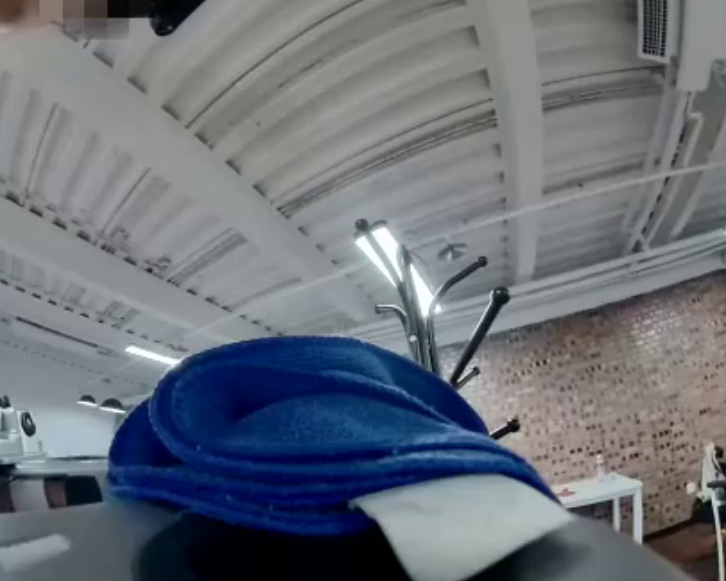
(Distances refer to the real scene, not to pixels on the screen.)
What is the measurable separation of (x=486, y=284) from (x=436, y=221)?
122.6cm

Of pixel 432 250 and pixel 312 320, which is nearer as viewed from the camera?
pixel 432 250

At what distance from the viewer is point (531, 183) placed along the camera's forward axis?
1.512 meters

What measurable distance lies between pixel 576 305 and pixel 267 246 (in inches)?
110.47

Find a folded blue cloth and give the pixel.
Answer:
[302, 424]

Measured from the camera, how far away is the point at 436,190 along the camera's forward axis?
185.7cm

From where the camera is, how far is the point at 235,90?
45.03 inches

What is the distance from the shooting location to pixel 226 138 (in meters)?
1.348

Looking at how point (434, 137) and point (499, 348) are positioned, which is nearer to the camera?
point (434, 137)

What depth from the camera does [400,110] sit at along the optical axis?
4.492 feet

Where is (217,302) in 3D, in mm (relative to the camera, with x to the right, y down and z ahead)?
(-1613, 96, 2773)

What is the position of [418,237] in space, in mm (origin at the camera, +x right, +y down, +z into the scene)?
(458, -440, 2250)

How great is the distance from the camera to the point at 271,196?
174.4 centimetres

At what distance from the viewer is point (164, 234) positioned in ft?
6.006

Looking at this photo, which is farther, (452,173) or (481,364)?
(481,364)

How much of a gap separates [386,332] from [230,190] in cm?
200.6

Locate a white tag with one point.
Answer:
(466, 529)

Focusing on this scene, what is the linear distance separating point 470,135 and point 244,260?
1954 millimetres

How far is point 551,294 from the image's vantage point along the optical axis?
2443 mm
